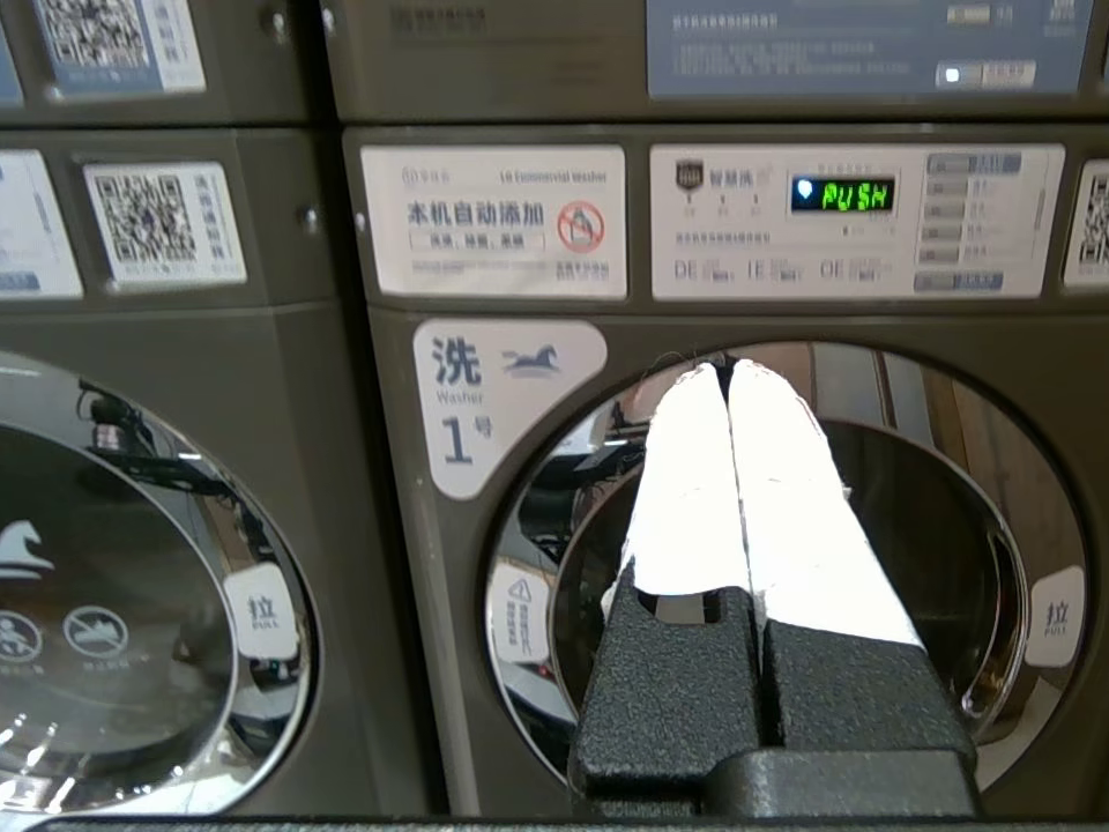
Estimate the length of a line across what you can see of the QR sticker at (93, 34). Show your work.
Physical size ≈ 6.2 cm
Opposite edges: (47, 34), (144, 34)
Size in pixels = 144 - 47 = 97 px
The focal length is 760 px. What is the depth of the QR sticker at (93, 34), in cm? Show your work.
Depth = focal length × physical size / size in pixels = 760 × 6.2 / 97 = 48.6 cm
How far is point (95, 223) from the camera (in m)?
0.549
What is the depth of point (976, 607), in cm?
66.9
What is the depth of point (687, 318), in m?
0.550
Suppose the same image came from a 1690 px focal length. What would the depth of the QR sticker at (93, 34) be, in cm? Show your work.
Depth = focal length × physical size / size in pixels = 1690 × 6.2 / 97 = 108.0 cm
